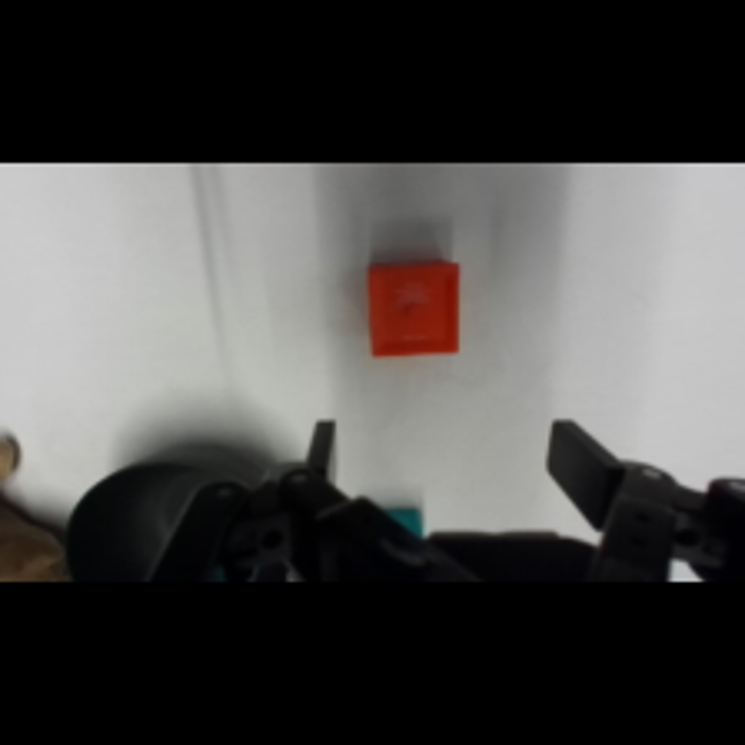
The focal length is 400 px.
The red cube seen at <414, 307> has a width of 5.3 cm.
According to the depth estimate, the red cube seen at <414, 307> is 24.9 cm from the camera.
